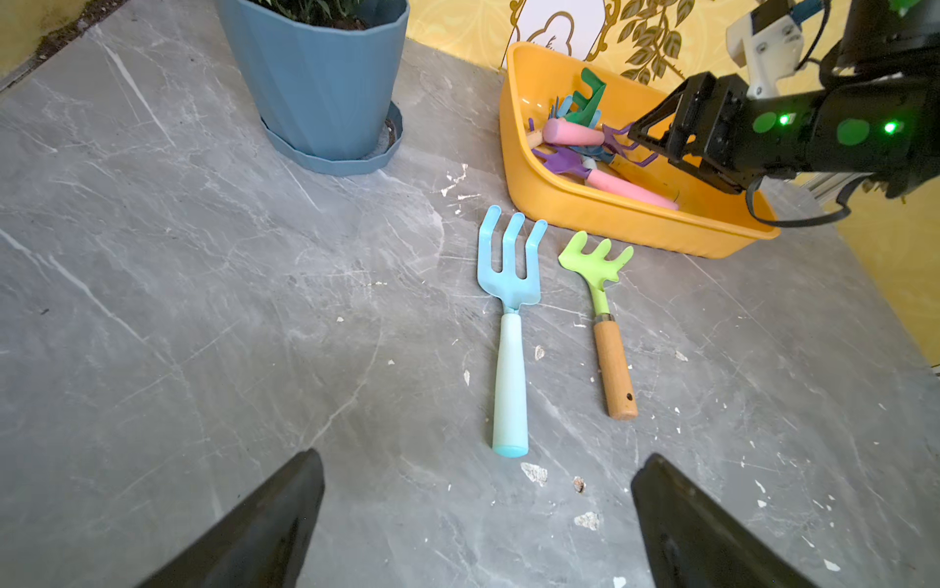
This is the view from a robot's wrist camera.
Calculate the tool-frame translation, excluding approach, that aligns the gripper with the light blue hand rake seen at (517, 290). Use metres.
Shift 0.043 m to the right and 0.057 m down.
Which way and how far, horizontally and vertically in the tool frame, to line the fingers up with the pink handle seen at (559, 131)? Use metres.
In the gripper's frame, pointing the fingers straight at the pink handle seen at (559, 131) calls for a shift of 0.105 m to the right and 0.064 m up.
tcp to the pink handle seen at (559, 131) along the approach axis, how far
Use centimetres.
I'd say 36.6 cm.
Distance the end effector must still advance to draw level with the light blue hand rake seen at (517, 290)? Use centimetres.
I'd say 21.3 cm.
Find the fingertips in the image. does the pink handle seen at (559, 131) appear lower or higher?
In the image, the pink handle seen at (559, 131) appears higher than the fingertips.
